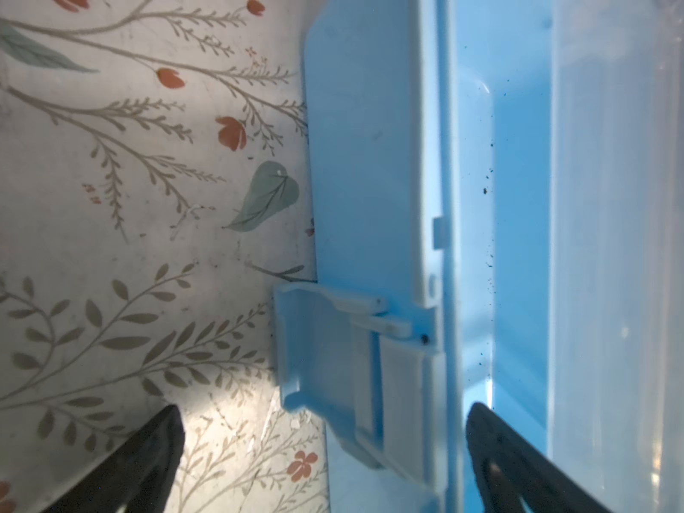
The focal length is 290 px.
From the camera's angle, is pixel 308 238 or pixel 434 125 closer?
pixel 434 125

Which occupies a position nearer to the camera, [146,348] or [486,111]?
[146,348]

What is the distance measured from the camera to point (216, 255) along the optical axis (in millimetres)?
106

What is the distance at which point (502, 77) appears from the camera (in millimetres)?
151

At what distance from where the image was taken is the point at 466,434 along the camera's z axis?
0.313 ft

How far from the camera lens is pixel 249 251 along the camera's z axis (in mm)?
113

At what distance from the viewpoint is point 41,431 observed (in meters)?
0.080

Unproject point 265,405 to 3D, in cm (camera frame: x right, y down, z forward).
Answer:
(-3.3, 5.9, 12.0)

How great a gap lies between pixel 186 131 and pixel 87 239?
0.045 meters

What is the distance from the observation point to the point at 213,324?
106mm

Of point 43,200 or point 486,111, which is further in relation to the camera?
point 486,111

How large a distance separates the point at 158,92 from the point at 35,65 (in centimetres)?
3.0

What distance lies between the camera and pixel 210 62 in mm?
101

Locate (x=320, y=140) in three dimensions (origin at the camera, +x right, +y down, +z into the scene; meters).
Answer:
(-0.009, -0.042, 0.112)

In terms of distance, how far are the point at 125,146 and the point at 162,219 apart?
0.023 metres

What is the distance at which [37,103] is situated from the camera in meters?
0.076

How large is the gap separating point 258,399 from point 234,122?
104 millimetres
